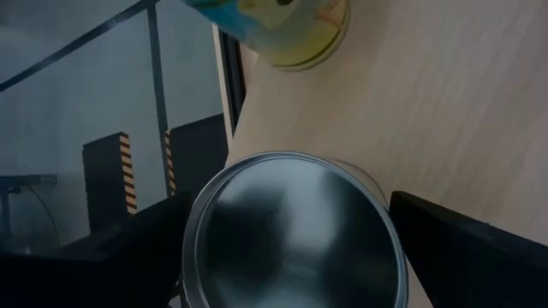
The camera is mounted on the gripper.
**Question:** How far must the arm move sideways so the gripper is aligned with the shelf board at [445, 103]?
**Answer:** For the shelf board at [445, 103]: 0.078 m right.

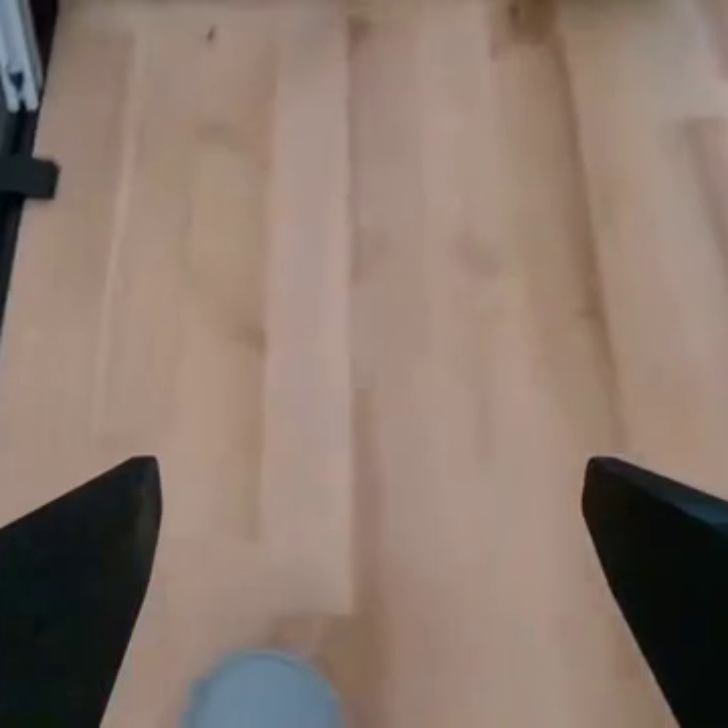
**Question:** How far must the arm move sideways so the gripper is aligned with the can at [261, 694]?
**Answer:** For the can at [261, 694]: 0.034 m left.

